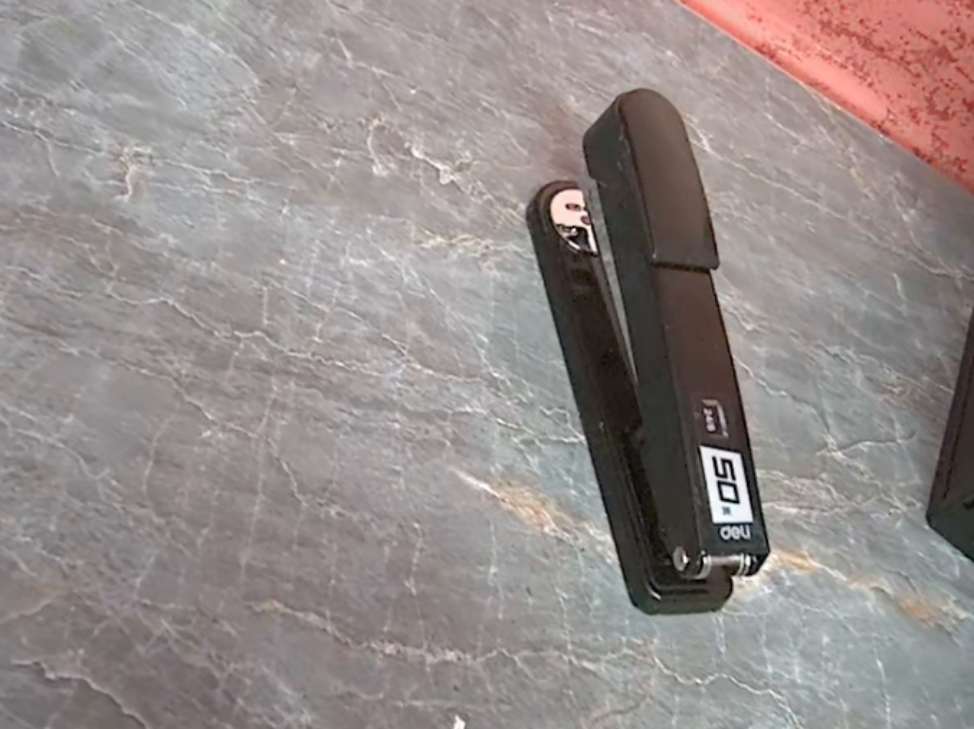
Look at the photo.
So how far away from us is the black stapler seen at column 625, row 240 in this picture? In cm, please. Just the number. 30.0
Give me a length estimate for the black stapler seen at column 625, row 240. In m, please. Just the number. 0.146
